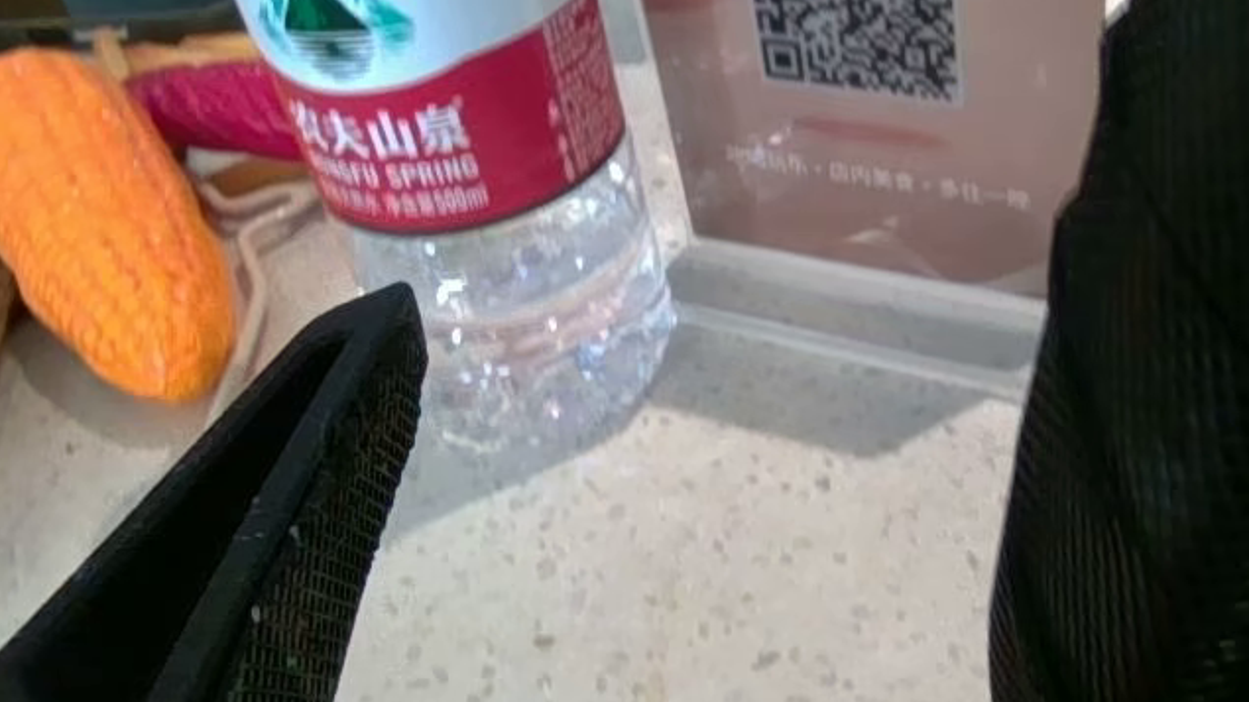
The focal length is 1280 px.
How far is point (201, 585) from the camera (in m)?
0.10
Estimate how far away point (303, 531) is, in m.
0.10
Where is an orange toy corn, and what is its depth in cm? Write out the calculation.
Location: (73, 179)
Opposite edges: (14, 274), (185, 177)
Apparent span = √((185 - 14)² + (274 - 177)²) = 197 px
Real span ≈ 4.5 cm
Depth = focal length × real span / apparent span = 1280 × 4.5 / 197 = 29.2 cm
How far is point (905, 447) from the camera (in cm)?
26.4
